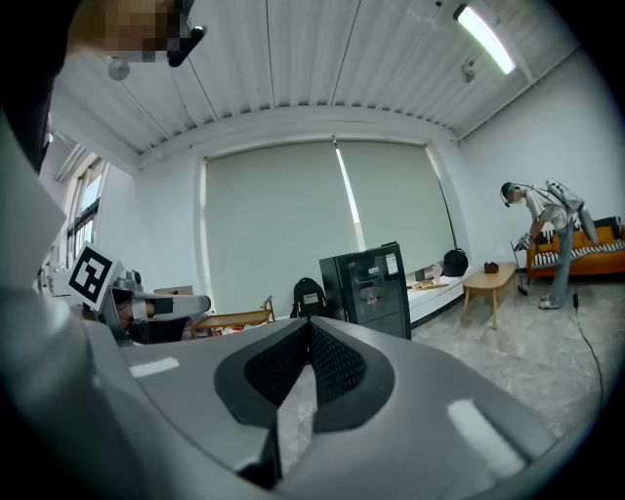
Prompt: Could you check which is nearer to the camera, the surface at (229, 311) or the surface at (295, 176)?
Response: the surface at (229, 311)

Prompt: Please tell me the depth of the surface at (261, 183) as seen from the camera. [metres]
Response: 1.70 m

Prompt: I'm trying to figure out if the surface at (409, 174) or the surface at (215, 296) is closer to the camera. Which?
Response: the surface at (215, 296)

